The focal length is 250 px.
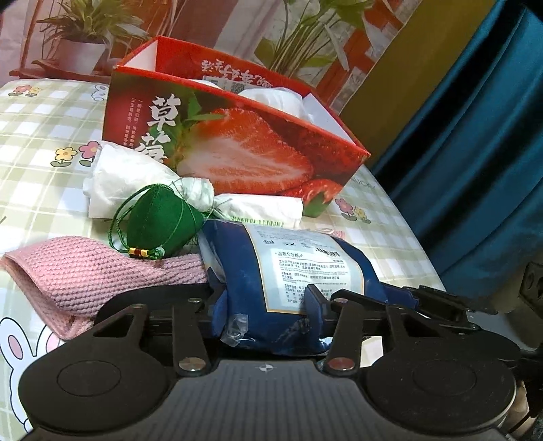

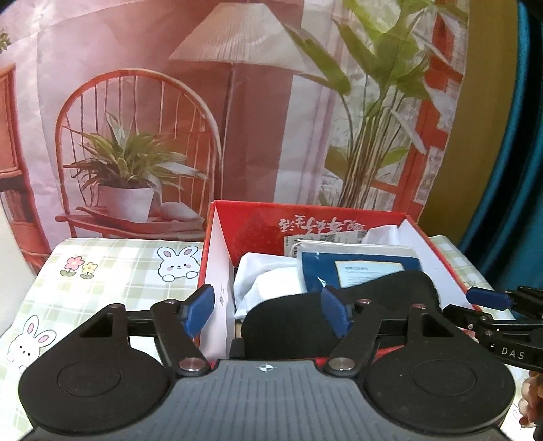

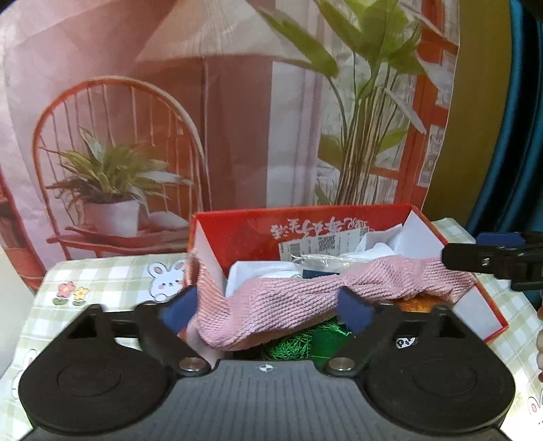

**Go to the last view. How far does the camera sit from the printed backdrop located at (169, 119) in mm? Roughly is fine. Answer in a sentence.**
The z-distance from the camera to the printed backdrop located at (169, 119) is 377 millimetres.

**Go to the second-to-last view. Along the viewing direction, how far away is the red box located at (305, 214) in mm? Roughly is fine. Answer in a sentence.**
From where the picture was taken, the red box located at (305, 214) is about 351 millimetres away.

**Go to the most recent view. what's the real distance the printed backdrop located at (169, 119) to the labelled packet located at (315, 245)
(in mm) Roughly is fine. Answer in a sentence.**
Between the printed backdrop located at (169, 119) and the labelled packet located at (315, 245), the distance is 310 millimetres.

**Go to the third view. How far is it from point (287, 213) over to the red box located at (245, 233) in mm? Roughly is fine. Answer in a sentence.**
The straight-line distance between point (287, 213) and the red box located at (245, 233) is 59 millimetres.

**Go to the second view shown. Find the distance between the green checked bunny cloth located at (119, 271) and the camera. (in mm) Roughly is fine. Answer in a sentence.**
Along the camera's viewing axis, the green checked bunny cloth located at (119, 271) is 366 millimetres out.

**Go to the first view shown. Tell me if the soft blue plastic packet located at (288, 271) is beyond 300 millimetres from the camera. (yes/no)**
No.

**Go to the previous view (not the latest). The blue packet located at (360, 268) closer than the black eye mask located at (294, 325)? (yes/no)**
No.

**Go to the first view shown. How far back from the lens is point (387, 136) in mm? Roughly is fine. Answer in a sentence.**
The camera is separated from point (387, 136) by 759 millimetres.

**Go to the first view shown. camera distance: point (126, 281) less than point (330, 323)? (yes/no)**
No.

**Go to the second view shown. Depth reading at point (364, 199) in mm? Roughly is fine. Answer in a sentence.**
Looking through the camera, point (364, 199) is about 538 millimetres away.

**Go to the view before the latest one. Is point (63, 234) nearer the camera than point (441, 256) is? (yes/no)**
No.

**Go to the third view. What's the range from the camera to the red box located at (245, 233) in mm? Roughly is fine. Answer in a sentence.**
From the lens, the red box located at (245, 233) is about 316 millimetres away.

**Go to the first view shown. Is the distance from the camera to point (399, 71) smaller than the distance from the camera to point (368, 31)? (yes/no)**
No.

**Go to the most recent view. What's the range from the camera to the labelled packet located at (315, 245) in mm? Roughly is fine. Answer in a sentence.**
Along the camera's viewing axis, the labelled packet located at (315, 245) is 338 millimetres out.

